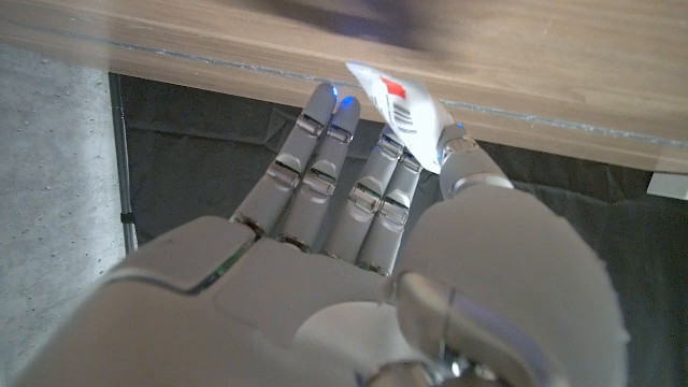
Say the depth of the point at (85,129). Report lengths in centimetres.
The point at (85,129) lies at roughly 55.8 centimetres from the camera.
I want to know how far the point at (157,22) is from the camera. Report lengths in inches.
The distance between the lens and the point at (157,22) is 7.8 inches.
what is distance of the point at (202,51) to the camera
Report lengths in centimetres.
From the lens, the point at (202,51) is about 25.2 centimetres away.
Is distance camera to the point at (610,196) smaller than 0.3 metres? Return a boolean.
false
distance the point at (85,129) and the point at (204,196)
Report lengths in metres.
The Euclidean distance from the point at (85,129) to the point at (204,196) measures 0.292 metres.
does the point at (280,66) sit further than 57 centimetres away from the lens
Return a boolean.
false
